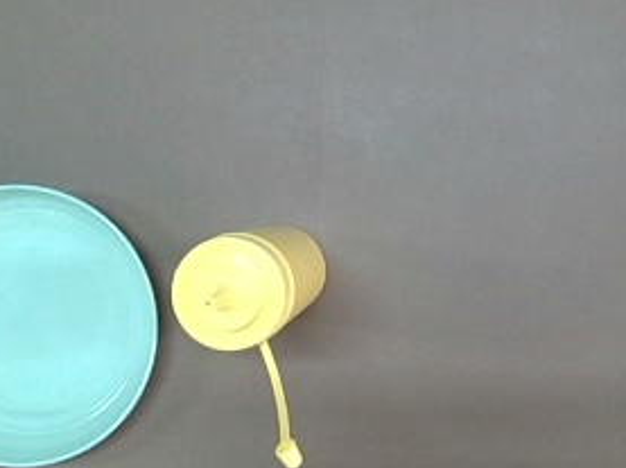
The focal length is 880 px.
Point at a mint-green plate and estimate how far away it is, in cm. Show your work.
Location: (16, 306)
Endpoints: (18, 186), (18, 466)
Apparent size = 466 - 186 = 280 px
Real size ~ 19.8 cm
Distance from the camera = focal length * real size / apparent size = 880 * 19.8 / 280 = 62.2 cm
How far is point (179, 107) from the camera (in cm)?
62.9
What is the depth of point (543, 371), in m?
0.62
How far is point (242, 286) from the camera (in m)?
0.46
